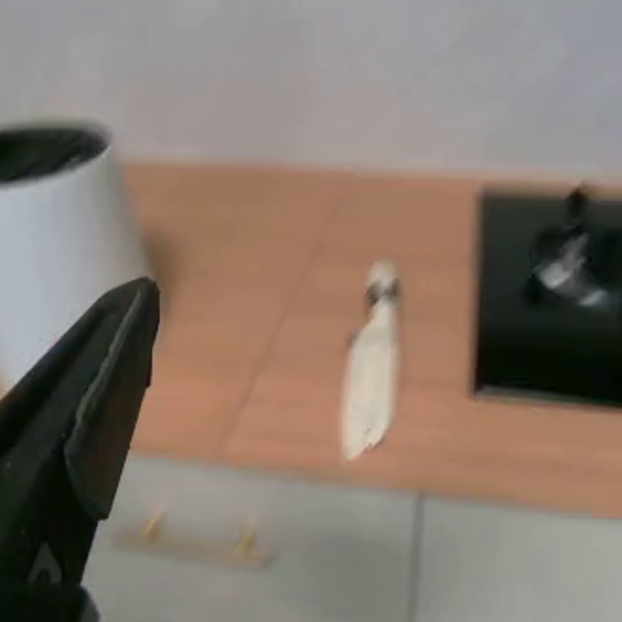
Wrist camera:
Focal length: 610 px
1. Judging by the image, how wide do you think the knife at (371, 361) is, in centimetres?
A grasp on the knife at (371, 361) requires a jaw opening of about 4.4 cm.
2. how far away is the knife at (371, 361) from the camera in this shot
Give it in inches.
Relative to the camera, the knife at (371, 361) sits at a depth of 20.0 in.
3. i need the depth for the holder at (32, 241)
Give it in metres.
The holder at (32, 241) has a depth from the camera of 0.446 m.
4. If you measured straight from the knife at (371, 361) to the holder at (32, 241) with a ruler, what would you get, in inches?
A string stretched from the knife at (371, 361) to the holder at (32, 241) would measure 10.8 in.
